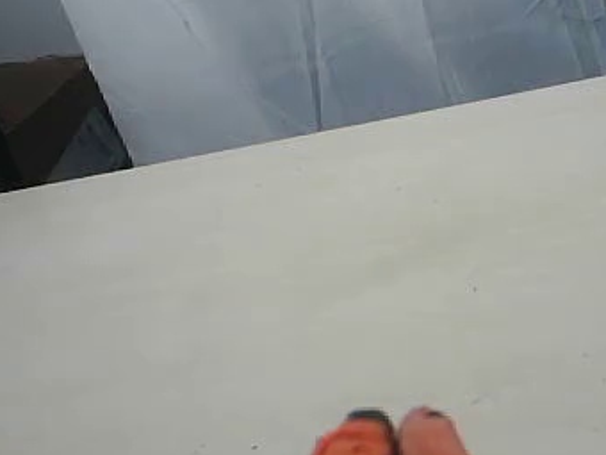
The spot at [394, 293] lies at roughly 0.489m from the camera.
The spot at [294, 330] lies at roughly 0.484m from the camera.
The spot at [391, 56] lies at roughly 0.829m from the camera.
